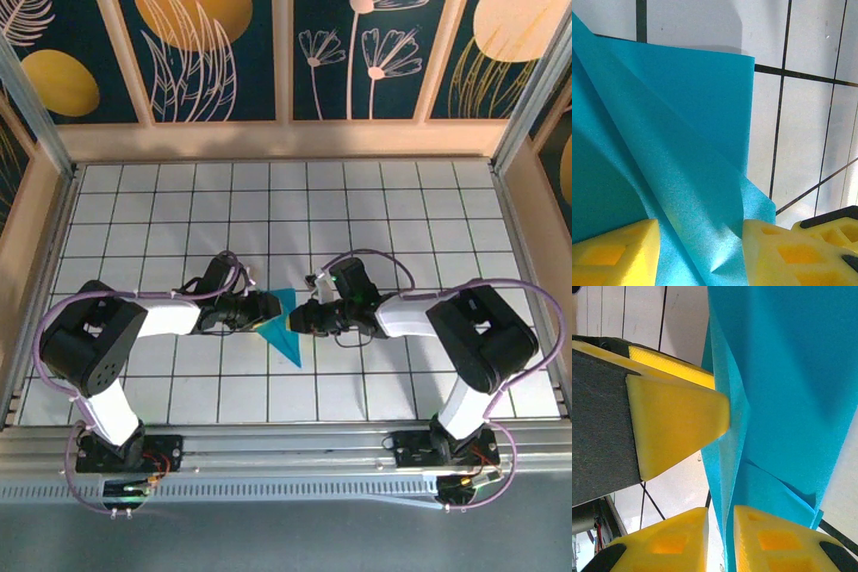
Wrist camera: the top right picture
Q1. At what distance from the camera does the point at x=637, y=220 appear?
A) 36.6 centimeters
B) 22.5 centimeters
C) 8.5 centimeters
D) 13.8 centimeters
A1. C

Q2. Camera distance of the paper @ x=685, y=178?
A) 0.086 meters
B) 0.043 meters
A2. A

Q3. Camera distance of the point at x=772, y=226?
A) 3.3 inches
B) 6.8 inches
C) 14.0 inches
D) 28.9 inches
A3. A

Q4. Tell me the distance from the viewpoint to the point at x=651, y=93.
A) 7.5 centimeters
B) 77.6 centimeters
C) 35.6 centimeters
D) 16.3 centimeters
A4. A

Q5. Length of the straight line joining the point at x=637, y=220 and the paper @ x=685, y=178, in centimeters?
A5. 2.3 centimeters.

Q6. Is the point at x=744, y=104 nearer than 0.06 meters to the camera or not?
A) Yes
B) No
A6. B

